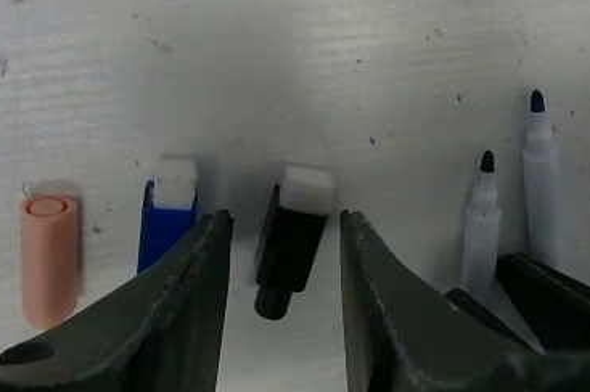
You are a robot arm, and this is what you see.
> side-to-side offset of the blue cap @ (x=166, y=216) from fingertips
left by 1.1 inches
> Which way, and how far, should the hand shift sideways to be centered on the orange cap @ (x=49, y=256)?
left by 2.2 inches
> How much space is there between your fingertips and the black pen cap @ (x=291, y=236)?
0.2 inches
